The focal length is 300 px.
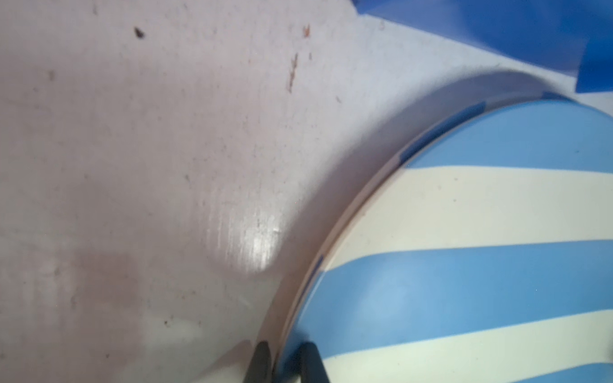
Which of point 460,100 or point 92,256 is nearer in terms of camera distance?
point 92,256

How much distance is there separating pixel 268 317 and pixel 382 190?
54 mm

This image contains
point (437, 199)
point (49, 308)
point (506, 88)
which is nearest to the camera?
point (49, 308)

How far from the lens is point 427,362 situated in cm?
12.0

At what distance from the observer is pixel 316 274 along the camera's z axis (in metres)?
0.090

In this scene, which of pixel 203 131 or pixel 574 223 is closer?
pixel 203 131

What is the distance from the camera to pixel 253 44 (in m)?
0.077

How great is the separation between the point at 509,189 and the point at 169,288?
0.113m

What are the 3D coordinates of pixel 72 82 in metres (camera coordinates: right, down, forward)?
(-0.052, -0.023, 0.064)

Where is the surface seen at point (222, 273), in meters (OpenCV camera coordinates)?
(-0.026, 0.023, 0.091)

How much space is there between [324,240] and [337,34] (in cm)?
5.9

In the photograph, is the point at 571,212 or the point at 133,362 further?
the point at 571,212

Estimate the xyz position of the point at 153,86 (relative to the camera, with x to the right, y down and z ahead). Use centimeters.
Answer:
(-3.7, -2.4, 7.1)

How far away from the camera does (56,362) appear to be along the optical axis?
0.251 feet

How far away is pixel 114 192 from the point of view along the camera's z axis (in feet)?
0.238

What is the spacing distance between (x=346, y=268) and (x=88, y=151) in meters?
0.075

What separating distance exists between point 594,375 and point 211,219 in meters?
0.210

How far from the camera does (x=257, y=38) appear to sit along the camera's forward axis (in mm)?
77

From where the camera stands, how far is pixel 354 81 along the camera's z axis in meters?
0.091

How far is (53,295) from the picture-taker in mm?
73

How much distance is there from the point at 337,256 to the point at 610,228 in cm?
12.5

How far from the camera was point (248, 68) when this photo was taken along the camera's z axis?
78 mm

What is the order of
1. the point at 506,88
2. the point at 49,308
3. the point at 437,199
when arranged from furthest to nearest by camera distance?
the point at 506,88, the point at 437,199, the point at 49,308
